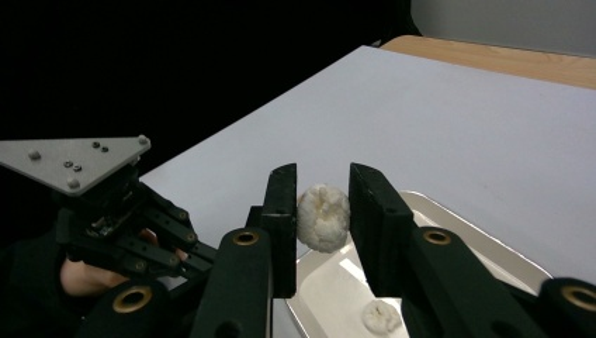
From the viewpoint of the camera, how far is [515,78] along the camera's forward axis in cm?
37.3

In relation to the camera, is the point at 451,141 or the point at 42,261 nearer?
the point at 42,261

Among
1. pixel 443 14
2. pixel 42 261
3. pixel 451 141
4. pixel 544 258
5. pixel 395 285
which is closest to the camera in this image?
pixel 395 285

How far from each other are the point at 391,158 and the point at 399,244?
0.28m

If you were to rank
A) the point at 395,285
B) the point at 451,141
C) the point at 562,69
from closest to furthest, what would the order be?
1. the point at 395,285
2. the point at 451,141
3. the point at 562,69

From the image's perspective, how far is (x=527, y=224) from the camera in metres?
0.24

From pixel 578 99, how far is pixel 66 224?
18.76 inches

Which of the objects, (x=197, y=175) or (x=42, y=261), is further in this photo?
(x=197, y=175)

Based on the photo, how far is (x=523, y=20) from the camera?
1174mm

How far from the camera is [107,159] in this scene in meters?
0.19

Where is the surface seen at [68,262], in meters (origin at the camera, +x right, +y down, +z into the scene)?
(-0.188, 0.076, 0.249)

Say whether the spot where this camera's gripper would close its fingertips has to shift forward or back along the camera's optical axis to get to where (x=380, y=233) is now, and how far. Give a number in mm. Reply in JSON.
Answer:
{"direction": "back", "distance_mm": 37}

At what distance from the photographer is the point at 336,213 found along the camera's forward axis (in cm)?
9.1

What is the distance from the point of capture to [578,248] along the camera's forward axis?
21.3cm

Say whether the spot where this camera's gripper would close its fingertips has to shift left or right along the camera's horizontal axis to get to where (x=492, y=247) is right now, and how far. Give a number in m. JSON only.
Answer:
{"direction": "right", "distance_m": 0.135}

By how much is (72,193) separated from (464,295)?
0.20m

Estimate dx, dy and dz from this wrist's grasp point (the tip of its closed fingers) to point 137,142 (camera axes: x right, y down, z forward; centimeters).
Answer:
(-11.9, -2.7, 9.7)

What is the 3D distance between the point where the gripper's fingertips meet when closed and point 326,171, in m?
0.25

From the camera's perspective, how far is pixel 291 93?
54.3 cm

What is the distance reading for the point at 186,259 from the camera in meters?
0.23

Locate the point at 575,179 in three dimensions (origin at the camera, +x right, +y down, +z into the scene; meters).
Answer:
(0.231, 0.008, 0.250)

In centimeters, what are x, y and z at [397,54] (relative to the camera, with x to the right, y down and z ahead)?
(17.4, -20.0, 52.6)

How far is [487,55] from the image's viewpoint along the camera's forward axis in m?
0.45

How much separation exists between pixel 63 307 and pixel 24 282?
3.9cm

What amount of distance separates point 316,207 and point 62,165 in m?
0.17

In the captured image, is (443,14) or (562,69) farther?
(443,14)

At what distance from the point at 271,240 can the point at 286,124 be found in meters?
0.41
